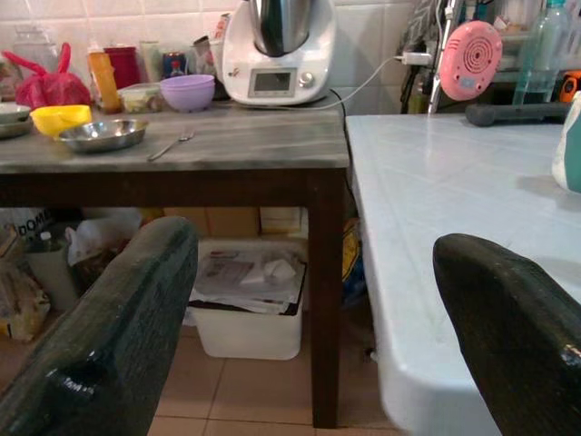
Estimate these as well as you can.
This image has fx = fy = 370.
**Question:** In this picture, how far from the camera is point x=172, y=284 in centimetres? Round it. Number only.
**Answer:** 8

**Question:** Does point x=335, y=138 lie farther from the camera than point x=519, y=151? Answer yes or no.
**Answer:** yes

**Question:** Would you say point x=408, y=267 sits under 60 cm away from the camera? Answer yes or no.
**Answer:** yes

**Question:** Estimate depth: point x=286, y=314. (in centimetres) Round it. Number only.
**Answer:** 96

